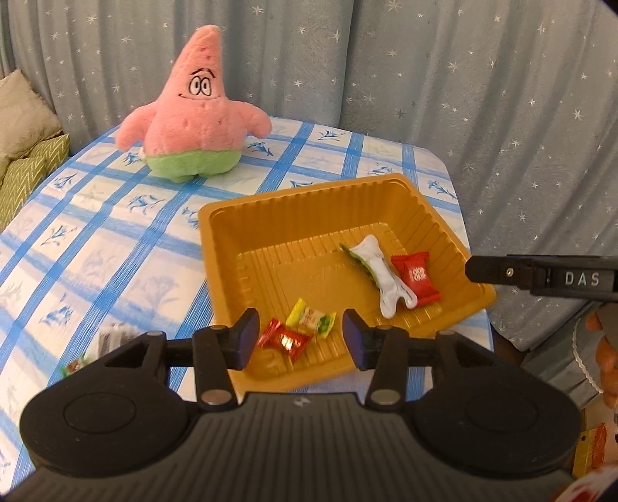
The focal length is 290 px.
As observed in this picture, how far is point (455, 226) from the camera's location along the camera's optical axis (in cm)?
42.3

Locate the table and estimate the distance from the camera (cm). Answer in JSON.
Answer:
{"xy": [77, 231], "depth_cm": 34.7}

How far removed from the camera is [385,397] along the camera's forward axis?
59 mm

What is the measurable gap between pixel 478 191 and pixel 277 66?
65.1 centimetres

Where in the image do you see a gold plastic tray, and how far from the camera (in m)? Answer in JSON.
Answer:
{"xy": [231, 231], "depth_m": 0.326}

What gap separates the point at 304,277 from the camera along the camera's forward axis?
0.33 meters

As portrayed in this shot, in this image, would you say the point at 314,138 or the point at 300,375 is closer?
the point at 300,375

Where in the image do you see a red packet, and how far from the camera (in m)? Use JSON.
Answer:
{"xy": [416, 276], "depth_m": 0.309}

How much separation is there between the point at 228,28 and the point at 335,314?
706 mm

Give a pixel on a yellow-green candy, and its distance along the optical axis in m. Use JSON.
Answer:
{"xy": [311, 318], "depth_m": 0.284}

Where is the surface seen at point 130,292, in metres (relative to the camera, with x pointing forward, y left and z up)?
(0.296, 0.202, -0.058)

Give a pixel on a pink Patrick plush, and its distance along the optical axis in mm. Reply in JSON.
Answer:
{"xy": [192, 112], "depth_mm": 351}

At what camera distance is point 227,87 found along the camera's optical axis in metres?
0.69

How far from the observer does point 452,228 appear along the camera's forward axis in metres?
0.42

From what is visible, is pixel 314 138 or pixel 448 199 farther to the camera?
pixel 314 138

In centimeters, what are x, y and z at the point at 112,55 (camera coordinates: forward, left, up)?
(60.2, 58.5, 58.6)

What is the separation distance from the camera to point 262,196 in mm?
323

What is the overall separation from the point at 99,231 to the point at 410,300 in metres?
0.43

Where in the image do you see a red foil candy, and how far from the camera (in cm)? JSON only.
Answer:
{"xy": [284, 340], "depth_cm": 26.1}

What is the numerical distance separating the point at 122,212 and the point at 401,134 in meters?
0.64

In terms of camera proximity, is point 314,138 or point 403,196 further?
point 314,138

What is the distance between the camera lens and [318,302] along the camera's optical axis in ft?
1.02

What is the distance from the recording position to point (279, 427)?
0.167ft
